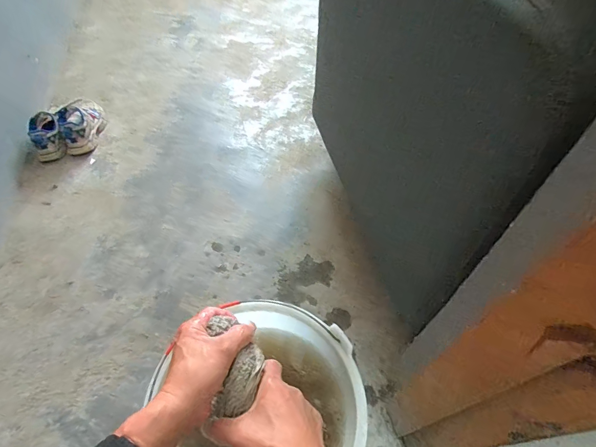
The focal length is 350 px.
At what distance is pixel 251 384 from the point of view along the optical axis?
38.5cm

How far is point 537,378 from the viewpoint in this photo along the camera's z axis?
0.283 metres

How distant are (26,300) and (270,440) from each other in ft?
2.462

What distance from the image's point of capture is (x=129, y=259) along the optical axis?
823 millimetres

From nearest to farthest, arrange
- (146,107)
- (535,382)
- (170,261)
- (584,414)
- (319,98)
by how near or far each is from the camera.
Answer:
(584,414) < (535,382) < (170,261) < (319,98) < (146,107)

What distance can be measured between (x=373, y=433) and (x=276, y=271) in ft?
1.203

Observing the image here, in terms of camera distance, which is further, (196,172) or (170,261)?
(196,172)

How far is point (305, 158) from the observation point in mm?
1064

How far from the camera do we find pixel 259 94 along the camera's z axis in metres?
1.261

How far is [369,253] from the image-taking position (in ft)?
2.786

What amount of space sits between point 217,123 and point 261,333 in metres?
0.819

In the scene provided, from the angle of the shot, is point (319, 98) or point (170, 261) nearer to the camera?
point (170, 261)

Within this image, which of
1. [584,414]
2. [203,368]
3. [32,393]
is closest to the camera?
[584,414]

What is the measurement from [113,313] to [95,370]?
11.8 centimetres

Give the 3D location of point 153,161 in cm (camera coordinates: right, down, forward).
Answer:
(-45.5, -19.6, 107.1)

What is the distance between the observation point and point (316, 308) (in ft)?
2.530

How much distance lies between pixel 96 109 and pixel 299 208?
30.82 inches

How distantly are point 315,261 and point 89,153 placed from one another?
0.789 m

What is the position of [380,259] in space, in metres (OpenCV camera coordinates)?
(0.190, 0.083, 0.837)

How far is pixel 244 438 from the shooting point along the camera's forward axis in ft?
1.130

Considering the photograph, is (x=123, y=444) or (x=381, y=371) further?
(x=381, y=371)

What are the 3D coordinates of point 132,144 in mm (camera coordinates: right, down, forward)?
(-542, -259, 1107)

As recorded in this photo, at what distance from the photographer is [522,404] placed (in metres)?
0.308
